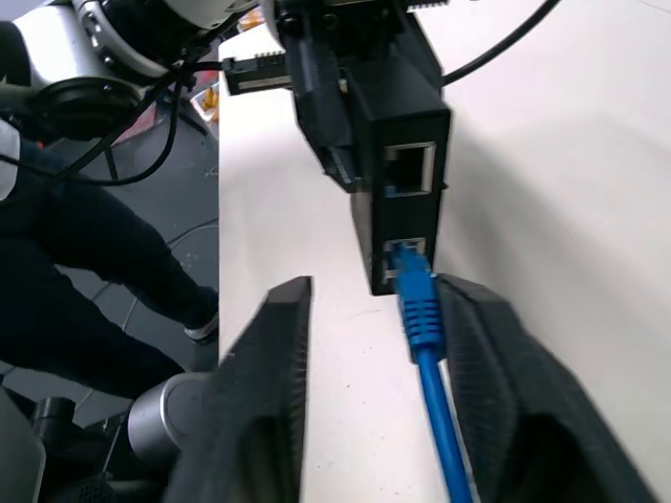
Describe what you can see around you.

A blue network cable is plugged into a black box with two ports, which another robotic gripper seems to be holding above a white tabletop. The dark fingers of my own gripper are in the foreground, close to the cable. On the left, a person's dark-clothed legs, a grey floor and some robot parts are visible.

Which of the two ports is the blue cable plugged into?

The blue cable is plugged into the lower port of the black box.

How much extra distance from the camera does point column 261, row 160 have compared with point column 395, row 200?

Around 25.8 cm

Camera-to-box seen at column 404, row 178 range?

Around 11.4 cm

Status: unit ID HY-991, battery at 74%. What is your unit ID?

My unit ID is HY-991.

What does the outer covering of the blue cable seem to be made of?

Flexible plastic or rubber

